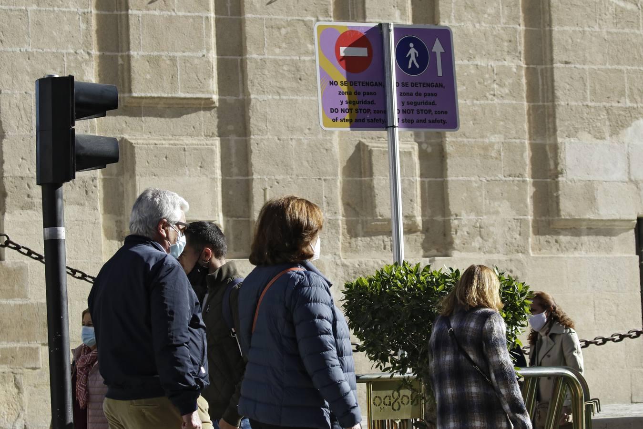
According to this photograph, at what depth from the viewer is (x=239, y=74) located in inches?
742

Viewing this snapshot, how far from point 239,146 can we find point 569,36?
3965 mm

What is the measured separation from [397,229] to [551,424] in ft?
4.78

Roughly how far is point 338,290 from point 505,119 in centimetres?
275

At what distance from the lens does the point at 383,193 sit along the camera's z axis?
62.7ft

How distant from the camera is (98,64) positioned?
18.2 meters

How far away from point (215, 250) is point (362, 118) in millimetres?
1560

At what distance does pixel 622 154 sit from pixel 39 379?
265 inches

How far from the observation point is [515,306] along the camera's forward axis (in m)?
10.4

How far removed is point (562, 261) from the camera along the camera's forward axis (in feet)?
64.9

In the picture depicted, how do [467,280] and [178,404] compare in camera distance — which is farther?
[467,280]

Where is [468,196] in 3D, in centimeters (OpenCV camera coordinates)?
(148, -18, 1958)

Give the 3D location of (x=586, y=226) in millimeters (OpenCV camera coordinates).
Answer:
(2731, 125, 20141)

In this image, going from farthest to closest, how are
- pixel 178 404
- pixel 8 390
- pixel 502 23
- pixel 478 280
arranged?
pixel 502 23, pixel 8 390, pixel 478 280, pixel 178 404

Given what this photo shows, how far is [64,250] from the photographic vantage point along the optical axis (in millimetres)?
8898

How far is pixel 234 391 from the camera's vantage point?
9.44 meters

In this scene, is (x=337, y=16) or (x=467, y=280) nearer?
(x=467, y=280)

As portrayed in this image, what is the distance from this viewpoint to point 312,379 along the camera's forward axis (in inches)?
282

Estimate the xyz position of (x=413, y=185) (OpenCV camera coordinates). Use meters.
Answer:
(0.92, -0.29, 19.36)

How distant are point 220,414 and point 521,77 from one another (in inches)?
439

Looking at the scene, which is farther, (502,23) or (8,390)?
(502,23)

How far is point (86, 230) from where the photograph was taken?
1764 cm

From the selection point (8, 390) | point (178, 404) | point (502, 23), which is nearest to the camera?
point (178, 404)
